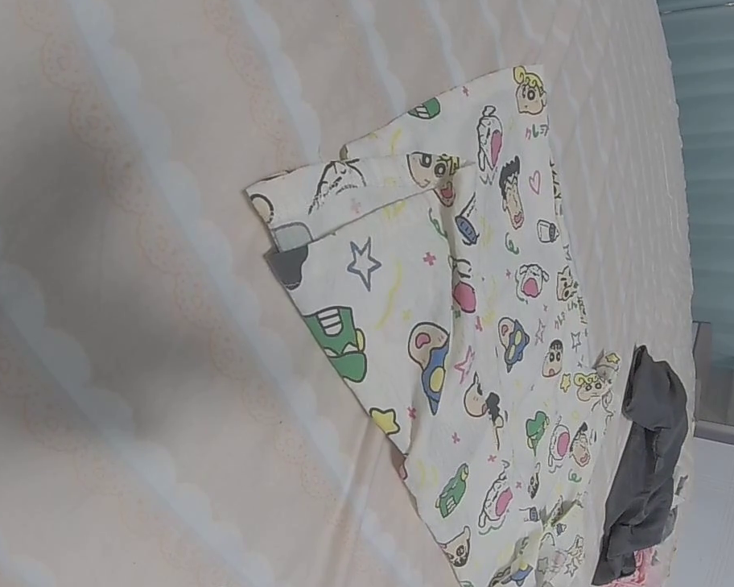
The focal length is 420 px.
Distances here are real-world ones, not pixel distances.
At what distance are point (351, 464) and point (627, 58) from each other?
0.796m

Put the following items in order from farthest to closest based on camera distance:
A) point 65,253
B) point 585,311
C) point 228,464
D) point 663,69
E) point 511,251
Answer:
point 663,69 > point 585,311 > point 511,251 > point 228,464 > point 65,253

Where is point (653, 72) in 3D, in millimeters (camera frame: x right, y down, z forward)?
(596, -522, 765)

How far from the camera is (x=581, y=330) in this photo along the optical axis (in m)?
0.464

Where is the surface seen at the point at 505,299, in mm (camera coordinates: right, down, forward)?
(118, 3, 349)

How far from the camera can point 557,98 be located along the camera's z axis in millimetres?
421

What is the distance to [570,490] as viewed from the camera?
478mm

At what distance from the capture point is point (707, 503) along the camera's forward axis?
45.65 inches

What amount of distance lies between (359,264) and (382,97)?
0.372 feet

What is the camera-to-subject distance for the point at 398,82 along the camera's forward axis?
26.9 centimetres

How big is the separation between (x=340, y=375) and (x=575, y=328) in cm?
34.5

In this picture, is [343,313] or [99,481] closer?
[99,481]

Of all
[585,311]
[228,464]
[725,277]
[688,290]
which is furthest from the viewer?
[725,277]

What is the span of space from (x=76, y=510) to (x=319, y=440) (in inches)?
5.03

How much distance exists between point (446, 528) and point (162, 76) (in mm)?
336

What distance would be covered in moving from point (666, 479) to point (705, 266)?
45.36 inches

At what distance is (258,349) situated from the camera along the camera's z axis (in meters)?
0.202

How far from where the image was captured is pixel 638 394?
0.632m

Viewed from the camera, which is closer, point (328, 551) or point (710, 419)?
point (328, 551)

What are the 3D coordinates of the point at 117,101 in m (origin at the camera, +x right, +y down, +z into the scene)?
(-0.103, -0.083, 0.161)

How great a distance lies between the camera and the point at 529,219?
1.254ft

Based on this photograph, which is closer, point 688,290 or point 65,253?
point 65,253

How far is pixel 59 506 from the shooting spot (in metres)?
0.139
